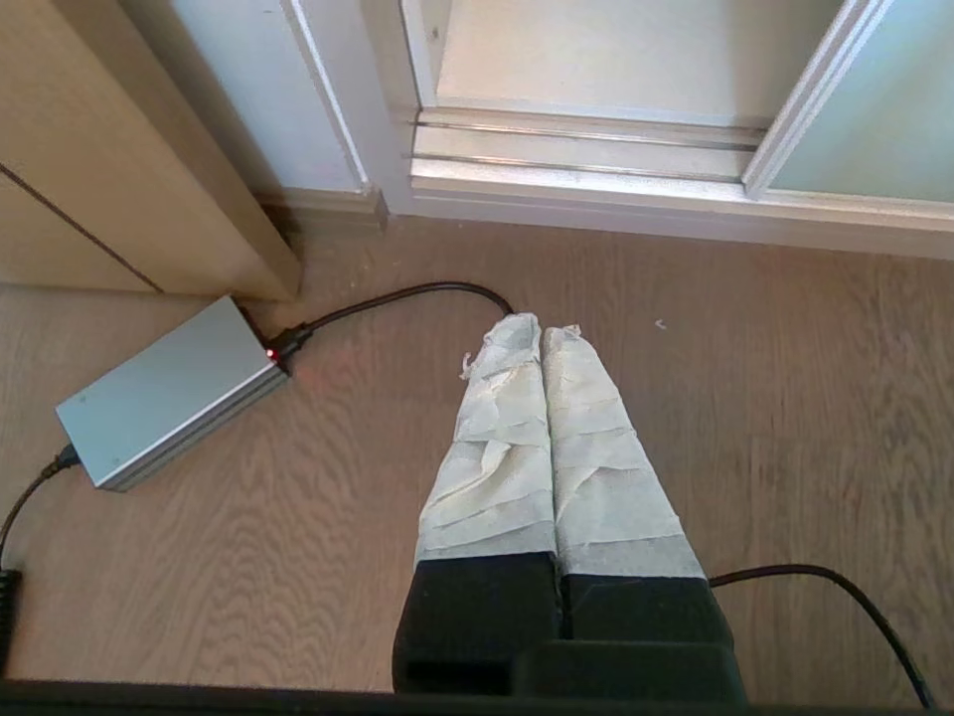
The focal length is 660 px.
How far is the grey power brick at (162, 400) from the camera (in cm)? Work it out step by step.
Physical size ≈ 21.1 cm
Edges: (78, 456), (258, 338)
Apparent size = √((258 − 78)² + (456 − 338)²) = 215 px
Distance from the camera = focal length × physical size ÷ apparent size = 660 × 21.1 ÷ 215 = 64.8 cm
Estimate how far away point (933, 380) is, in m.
0.691
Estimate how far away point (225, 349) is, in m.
0.675
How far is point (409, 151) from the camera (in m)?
0.698
